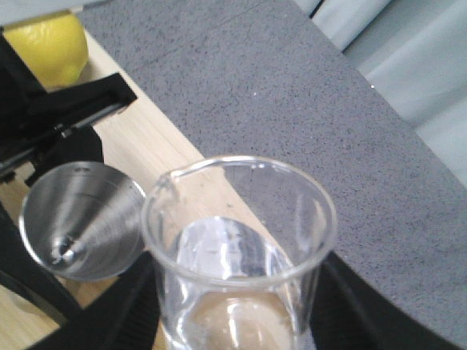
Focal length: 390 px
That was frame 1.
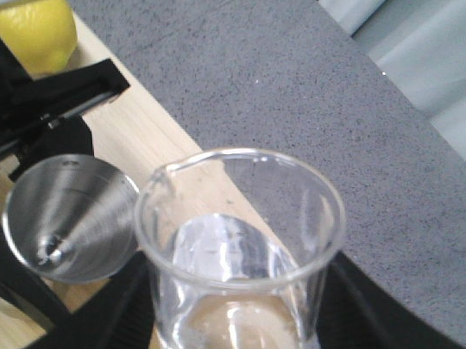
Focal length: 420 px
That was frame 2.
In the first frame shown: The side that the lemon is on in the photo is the left.
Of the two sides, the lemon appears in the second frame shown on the left.
